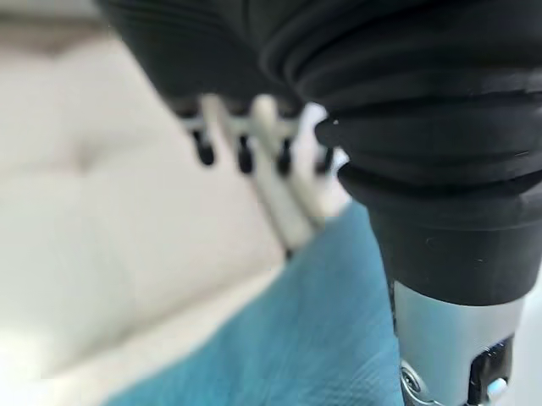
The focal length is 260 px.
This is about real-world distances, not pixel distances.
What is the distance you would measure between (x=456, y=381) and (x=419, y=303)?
1.91 inches

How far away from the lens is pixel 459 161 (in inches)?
2.32

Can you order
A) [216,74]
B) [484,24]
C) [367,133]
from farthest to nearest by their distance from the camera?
1. [216,74]
2. [367,133]
3. [484,24]

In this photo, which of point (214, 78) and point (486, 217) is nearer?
point (486, 217)

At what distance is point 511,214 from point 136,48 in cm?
11.1

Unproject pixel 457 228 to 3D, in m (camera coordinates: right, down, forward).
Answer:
(0.046, 0.003, 0.067)

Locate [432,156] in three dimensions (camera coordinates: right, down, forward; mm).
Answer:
(35, -14, 61)

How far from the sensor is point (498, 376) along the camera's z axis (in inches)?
4.13

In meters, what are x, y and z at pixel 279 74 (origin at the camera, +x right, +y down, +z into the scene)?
(0.001, -0.039, 0.072)

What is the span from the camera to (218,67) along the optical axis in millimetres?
86

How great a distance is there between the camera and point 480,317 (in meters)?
0.081

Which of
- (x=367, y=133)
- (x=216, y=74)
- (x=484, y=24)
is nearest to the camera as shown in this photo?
(x=484, y=24)

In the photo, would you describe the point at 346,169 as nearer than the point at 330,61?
No

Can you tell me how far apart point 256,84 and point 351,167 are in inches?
1.82

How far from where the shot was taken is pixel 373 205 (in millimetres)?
77

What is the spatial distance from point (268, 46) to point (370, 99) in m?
0.028

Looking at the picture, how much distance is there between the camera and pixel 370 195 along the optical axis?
0.076m

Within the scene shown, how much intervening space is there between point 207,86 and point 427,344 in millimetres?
119

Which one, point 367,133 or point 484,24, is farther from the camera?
point 367,133

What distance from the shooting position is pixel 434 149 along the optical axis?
0.059 m

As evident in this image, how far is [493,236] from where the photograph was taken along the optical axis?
0.223 ft

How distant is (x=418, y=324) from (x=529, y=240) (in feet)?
0.138

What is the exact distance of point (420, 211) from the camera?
69 millimetres
